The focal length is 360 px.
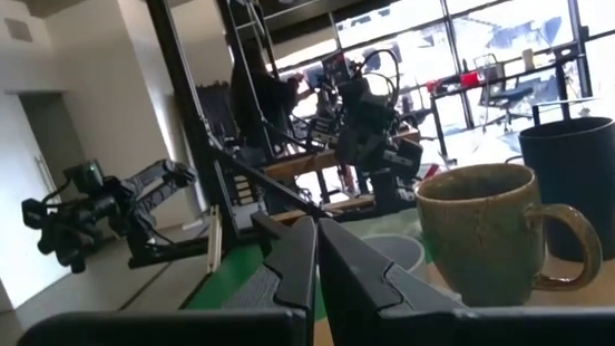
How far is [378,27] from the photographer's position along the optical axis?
433.1 centimetres

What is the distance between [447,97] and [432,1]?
3.906 feet

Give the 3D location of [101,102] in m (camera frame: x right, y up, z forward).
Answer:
(-2.262, 0.779, 3.859)

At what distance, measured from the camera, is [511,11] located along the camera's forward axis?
13.156 feet

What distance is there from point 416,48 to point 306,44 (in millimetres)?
1300

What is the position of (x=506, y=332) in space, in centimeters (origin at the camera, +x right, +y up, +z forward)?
(1.9, -1.5, 3.6)

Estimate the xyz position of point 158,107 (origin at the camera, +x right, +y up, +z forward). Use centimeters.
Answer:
(-165.0, 72.3, 393.0)

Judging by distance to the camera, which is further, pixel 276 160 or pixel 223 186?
pixel 276 160

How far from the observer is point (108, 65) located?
3.800m

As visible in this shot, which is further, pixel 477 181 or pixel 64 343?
pixel 477 181

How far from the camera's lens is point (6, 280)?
9.751ft

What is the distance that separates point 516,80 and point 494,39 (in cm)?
58.2

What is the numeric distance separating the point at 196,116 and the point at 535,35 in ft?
14.558

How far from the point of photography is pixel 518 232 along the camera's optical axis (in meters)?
0.304

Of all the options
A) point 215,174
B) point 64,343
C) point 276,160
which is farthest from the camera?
point 276,160

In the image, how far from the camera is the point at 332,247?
0.089m

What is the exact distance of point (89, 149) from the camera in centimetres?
394.4

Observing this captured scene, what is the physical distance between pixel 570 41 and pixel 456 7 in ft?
3.999

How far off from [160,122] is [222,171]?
3483 mm

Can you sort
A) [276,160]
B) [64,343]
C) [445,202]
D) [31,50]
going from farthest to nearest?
1. [31,50]
2. [276,160]
3. [445,202]
4. [64,343]

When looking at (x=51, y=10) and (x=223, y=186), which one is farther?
(x=51, y=10)

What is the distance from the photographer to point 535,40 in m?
3.991

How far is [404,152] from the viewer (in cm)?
59.7
